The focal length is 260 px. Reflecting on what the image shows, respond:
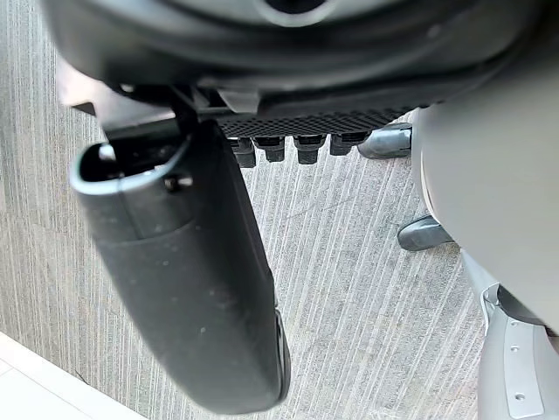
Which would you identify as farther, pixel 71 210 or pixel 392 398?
pixel 71 210

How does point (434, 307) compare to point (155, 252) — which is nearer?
point (155, 252)

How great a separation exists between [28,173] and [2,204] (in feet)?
0.744

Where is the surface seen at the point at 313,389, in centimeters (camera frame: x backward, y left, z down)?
(-77.9, -8.6, 52.2)

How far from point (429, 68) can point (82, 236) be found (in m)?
1.162

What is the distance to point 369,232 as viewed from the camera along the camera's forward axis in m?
0.643

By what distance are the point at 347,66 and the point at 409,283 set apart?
0.688 m

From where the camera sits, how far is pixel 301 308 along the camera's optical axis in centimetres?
73.8

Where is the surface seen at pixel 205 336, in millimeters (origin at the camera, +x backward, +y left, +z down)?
(-61, 18, 28)

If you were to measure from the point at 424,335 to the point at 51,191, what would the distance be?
4.180 ft

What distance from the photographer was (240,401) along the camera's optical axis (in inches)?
2.85

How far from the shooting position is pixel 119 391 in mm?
1048

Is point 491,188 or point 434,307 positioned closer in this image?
point 491,188

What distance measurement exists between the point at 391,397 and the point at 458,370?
191 millimetres

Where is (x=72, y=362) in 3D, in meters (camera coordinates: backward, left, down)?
(-1.096, 0.894, 0.629)

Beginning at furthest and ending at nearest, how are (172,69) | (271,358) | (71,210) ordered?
(71,210), (271,358), (172,69)

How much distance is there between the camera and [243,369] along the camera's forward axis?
0.221ft

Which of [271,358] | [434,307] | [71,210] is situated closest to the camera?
[271,358]

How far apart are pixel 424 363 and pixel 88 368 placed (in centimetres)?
125.6

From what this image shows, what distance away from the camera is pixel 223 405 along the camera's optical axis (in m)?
0.072

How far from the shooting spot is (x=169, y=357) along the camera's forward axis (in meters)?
0.061

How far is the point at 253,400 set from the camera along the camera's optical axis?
7.4 cm

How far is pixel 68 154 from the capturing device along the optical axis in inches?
34.64
